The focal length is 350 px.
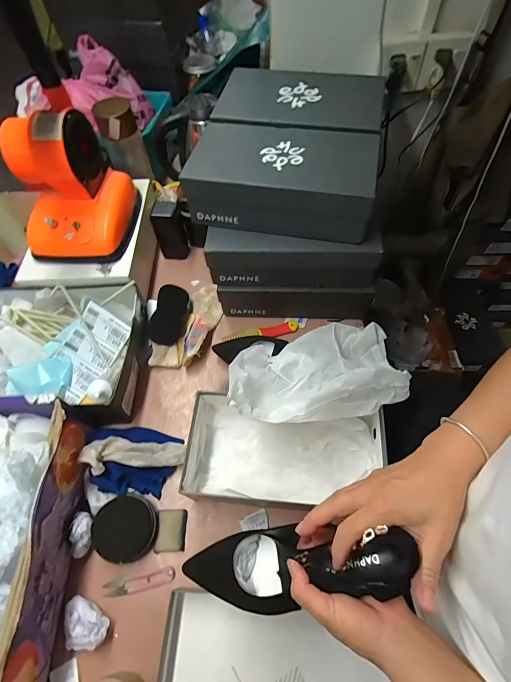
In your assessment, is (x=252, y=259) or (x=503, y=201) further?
(x=503, y=201)

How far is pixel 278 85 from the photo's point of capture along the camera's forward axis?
2.152 ft

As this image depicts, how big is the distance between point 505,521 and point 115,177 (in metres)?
0.798

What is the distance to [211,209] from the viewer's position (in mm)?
579

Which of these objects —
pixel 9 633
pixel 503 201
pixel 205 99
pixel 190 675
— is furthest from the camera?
pixel 503 201

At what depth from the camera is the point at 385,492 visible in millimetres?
321

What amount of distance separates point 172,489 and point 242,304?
361 mm

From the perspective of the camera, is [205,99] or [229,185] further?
[205,99]

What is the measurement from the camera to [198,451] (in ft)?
1.902

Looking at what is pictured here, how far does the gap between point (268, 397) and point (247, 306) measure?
0.750ft

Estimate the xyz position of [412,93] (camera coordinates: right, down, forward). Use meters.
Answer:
(0.328, -0.517, 0.731)

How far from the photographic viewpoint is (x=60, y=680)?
1.511ft

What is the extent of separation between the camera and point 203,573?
399 millimetres

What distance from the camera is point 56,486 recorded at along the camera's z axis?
48.6cm

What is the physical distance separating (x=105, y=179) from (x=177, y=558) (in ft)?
2.257

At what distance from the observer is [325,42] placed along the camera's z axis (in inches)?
25.16

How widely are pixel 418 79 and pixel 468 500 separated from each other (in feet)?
2.623

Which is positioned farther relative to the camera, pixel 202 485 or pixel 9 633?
pixel 202 485

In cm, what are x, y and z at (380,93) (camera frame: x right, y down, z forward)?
(24.9, -49.3, 69.6)

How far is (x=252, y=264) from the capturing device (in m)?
0.611

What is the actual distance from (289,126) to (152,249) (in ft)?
1.207

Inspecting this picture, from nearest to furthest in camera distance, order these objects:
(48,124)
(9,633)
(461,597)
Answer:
1. (461,597)
2. (9,633)
3. (48,124)

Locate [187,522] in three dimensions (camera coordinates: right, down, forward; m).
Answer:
(-0.107, 0.286, 0.550)
